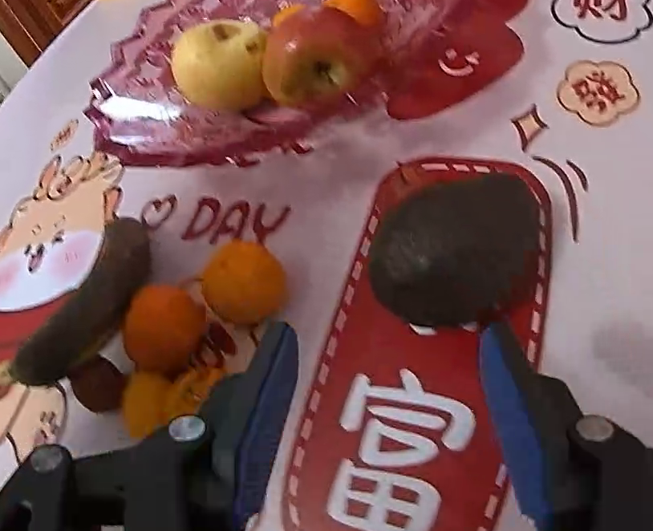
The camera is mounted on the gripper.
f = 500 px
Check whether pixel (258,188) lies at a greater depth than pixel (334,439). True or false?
True.

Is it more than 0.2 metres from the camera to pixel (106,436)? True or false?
True.

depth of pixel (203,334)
Approximately 0.255 metres.

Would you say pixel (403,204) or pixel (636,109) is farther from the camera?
Pixel (636,109).

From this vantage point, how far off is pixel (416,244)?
Approximately 0.178 metres.

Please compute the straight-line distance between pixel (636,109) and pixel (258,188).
Approximately 0.229 metres.

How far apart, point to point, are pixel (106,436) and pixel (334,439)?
Approximately 0.136 metres.

